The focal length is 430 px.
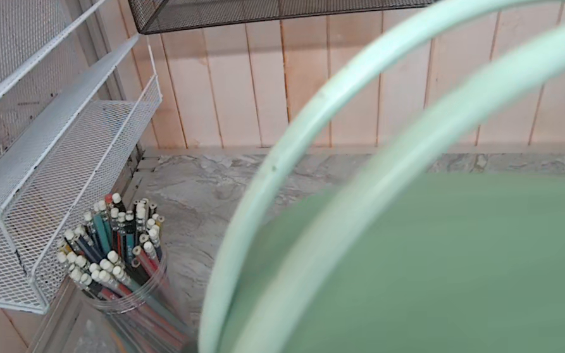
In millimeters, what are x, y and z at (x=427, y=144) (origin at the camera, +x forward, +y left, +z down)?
(61, -19, -4)

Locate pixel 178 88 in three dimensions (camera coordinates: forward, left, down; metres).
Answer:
(0.686, 0.180, -0.138)

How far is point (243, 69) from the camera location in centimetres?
65.8

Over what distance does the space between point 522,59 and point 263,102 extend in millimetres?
639

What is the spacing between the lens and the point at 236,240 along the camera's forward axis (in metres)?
0.085

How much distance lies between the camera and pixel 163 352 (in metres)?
0.418

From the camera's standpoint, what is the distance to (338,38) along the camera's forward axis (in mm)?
621

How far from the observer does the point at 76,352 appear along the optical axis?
47.5 centimetres

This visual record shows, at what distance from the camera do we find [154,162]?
0.711 metres

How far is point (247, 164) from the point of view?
0.688 meters

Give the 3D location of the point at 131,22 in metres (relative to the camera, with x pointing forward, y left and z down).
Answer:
(0.617, 0.240, -0.226)

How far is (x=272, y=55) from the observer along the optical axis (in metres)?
0.642

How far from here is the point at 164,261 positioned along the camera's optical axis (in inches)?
14.84
